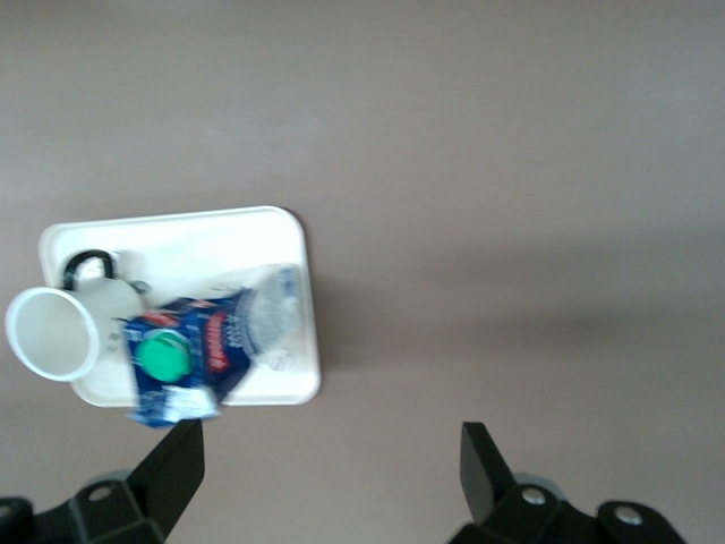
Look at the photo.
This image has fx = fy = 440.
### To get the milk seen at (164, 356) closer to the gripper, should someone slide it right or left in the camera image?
Right.

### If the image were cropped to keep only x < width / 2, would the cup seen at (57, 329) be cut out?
No.

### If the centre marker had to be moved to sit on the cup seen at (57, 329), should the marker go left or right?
Left.

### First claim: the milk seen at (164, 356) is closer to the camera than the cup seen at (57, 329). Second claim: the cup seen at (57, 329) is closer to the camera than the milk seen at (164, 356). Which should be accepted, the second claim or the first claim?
The first claim.

